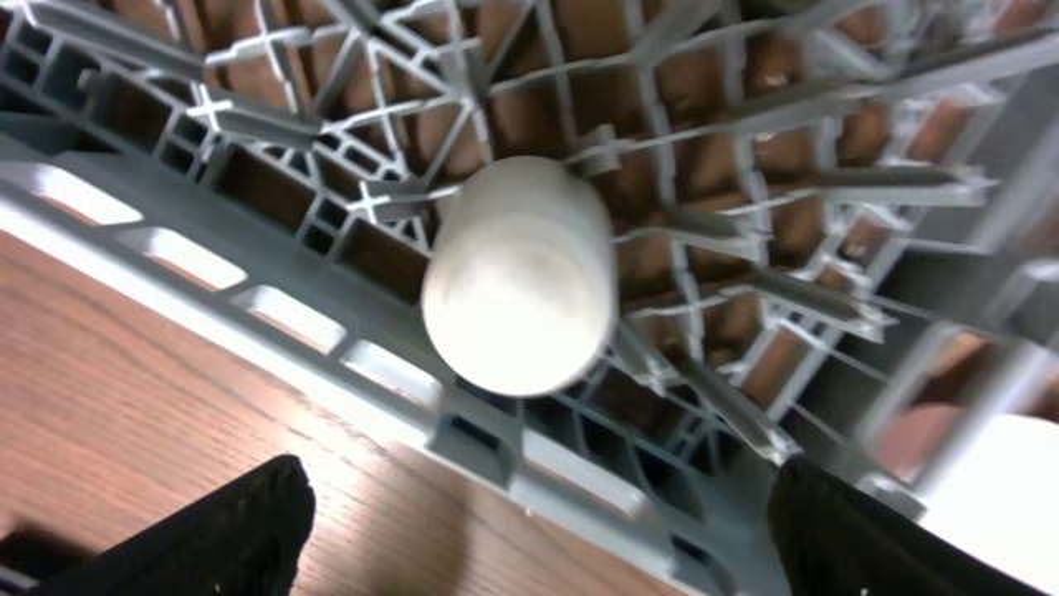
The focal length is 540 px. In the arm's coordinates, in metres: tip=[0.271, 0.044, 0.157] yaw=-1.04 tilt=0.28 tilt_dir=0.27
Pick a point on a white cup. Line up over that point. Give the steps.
White cup: at (520, 287)
Going straight down, the gripper lands at: (514, 369)
Error right in the picture: about 0.001 m
Error up in the picture: about 0.026 m
Picture right, in the arm's axes = (cos(yaw), sin(yaw)) = (cos(-1.04), sin(-1.04)) = (0.506, -0.862)
Picture up, in the arm's axes = (-sin(yaw), cos(yaw)) = (0.862, 0.506)
Move = error right * picture right + error up * picture up = 0.001 * (0.506, -0.862) + 0.026 * (0.862, 0.506) = (0.023, 0.012) m
Target = tip + move = (0.271, 0.044) + (0.023, 0.012) = (0.294, 0.056) m
Distance to move = sqrt(0.023^2 + 0.012^2) = 0.026 m
Lined up already (within 0.02 m)? 0.026 >= 0.02, so no
